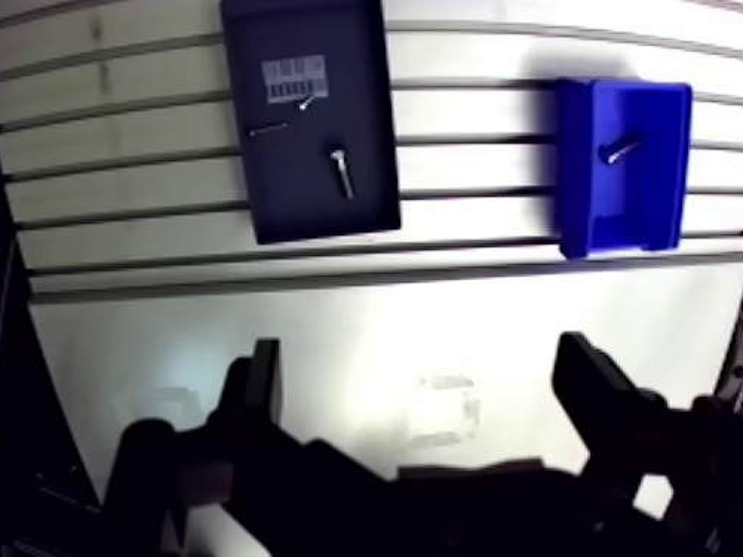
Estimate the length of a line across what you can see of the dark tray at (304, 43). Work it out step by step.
True size ≈ 12.8 cm
Opposite edges: (238, 122), (390, 106)
Apparent size = sqrt((390 - 238)^2 + (122 - 106)^2) = 153 px
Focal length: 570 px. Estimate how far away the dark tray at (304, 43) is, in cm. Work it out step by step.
Distance = focal length * true size / apparent size = 570 * 12.8 / 153 = 47.7 cm
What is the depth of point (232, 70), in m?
0.424
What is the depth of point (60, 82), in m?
0.447
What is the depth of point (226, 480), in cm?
12.5
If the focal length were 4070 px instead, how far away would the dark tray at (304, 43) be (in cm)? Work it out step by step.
Distance = focal length * true size / apparent size = 4070 * 12.8 / 153 = 340.5 cm
